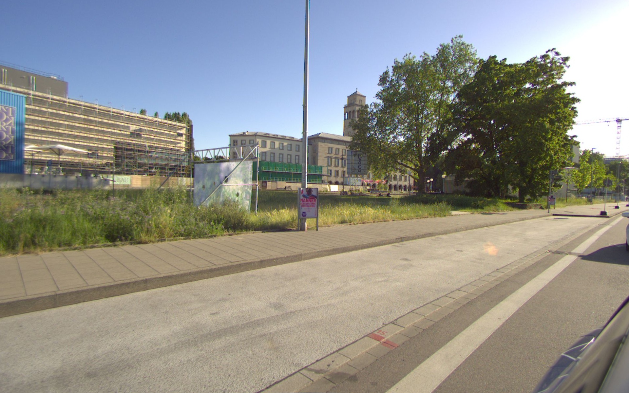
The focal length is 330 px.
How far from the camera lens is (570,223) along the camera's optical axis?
56.0 ft

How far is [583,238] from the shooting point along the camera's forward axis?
1175 cm

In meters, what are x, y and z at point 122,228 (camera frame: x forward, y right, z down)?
(7.02, -4.05, 0.73)

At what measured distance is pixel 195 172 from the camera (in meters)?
15.4

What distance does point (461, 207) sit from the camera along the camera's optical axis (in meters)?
23.3

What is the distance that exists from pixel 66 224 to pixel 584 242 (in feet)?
47.5

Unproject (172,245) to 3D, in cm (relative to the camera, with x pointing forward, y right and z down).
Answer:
(648, -274, 102)

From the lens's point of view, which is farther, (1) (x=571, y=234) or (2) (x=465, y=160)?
(2) (x=465, y=160)

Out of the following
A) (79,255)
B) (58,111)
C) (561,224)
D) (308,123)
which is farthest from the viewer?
(58,111)

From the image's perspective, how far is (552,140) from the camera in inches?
1180

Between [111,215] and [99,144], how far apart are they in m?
86.5

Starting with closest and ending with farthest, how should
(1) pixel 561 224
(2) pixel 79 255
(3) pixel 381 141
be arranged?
(2) pixel 79 255, (1) pixel 561 224, (3) pixel 381 141

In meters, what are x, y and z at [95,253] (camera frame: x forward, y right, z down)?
(5.68, -3.75, 1.02)

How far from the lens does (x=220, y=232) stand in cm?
804

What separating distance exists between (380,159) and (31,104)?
70.5 m

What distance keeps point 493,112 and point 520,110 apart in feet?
19.5

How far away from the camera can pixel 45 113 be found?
228ft

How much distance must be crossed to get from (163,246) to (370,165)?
166 ft

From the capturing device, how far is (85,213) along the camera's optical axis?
707cm

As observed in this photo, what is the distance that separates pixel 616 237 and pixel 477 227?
460 cm

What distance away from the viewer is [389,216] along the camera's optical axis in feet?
44.8

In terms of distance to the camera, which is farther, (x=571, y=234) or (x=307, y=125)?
(x=571, y=234)

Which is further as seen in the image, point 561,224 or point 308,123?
point 561,224
